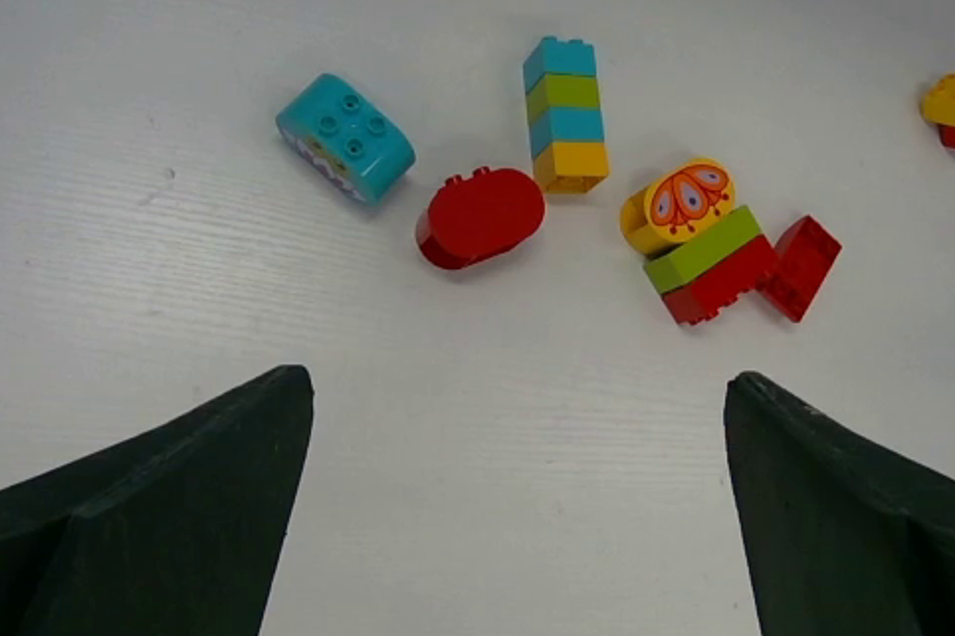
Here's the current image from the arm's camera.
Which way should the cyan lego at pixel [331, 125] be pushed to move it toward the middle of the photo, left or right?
right
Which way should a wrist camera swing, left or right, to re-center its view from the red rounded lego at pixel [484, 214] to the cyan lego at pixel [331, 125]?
left
